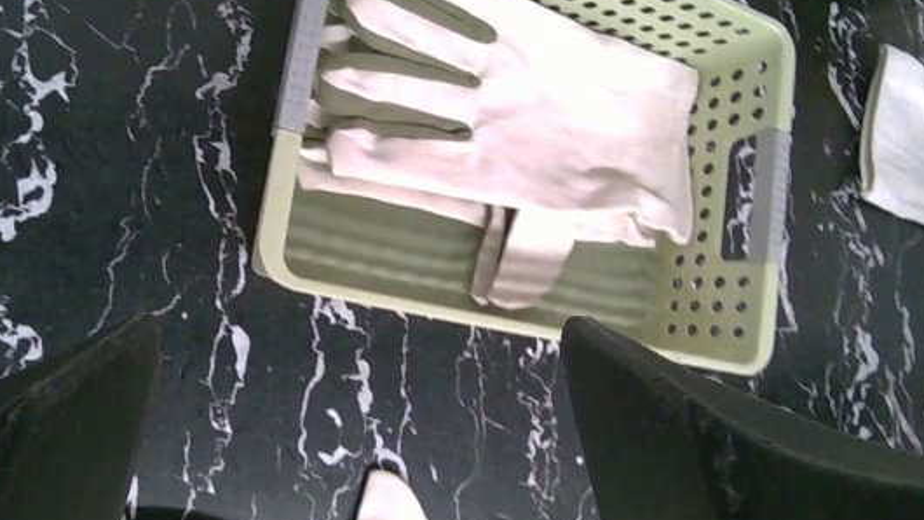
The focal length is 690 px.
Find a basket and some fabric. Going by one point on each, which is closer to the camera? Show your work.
Basket: at (699, 301), depth: about 41.6 cm
Fabric: at (896, 133), depth: about 55.3 cm
Depths: 41.6 < 55.3
Closer: basket
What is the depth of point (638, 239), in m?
0.438
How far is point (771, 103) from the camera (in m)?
0.402
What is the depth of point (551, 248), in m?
0.395
